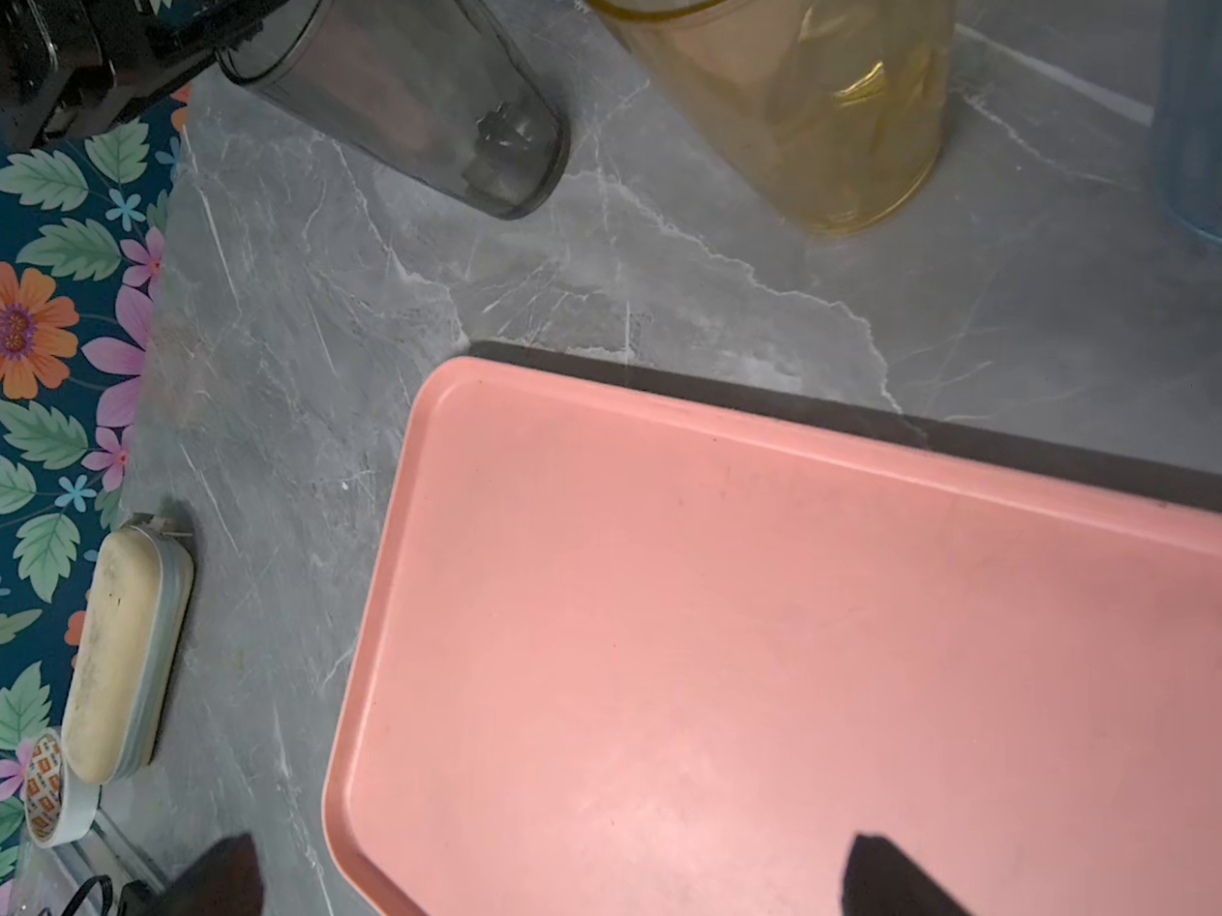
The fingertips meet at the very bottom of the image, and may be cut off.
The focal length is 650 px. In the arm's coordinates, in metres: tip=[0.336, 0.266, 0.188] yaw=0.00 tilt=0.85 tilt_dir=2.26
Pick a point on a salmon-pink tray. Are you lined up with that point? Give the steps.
Salmon-pink tray: at (880, 640)
Spot straight below the gripper: (819, 722)
Gap right in the image ~ 0.021 m
Gap up in the image ~ 0.027 m
Image right, in the arm's axes = (cos(yaw), sin(yaw)) = (cos(0.00), sin(0.00)) = (1.000, 0.000)
Image up, in the arm's axes = (-sin(yaw), cos(yaw)) = (0.000, 1.000)
Move = gap right * image right + gap up * image up = 0.021 * (1.000, 0.000) + 0.027 * (0.000, 1.000) = (0.021, 0.027) m
New position = tip + move = (0.336, 0.266) + (0.021, 0.027) = (0.357, 0.293) m
Distance to move = sqrt(0.021**2 + 0.027**2) = 0.034 m
Lined up (within 0.02 m)? 0.034 >= 0.02, so no
